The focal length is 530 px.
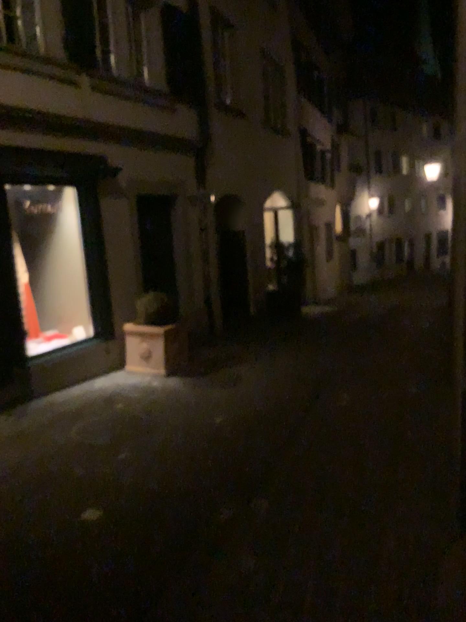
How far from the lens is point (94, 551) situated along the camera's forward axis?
2549 mm

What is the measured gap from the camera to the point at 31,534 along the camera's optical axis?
2.70 metres

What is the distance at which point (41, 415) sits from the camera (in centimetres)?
451

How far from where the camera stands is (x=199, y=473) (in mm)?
3318

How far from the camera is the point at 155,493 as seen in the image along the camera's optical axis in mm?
3084

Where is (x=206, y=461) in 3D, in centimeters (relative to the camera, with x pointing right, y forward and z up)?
(-17, 349, -104)

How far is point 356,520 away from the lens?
8.75ft

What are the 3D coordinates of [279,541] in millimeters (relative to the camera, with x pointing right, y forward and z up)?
(228, 2555, -1148)

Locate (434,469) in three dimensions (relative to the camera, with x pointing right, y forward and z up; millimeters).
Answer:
(1215, 3170, -987)

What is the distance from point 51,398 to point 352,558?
345cm

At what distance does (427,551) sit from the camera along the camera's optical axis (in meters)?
2.37

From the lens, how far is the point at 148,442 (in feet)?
12.6

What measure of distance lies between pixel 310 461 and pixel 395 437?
2.29ft

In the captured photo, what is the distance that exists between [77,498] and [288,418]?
1835 millimetres

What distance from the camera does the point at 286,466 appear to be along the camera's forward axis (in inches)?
133
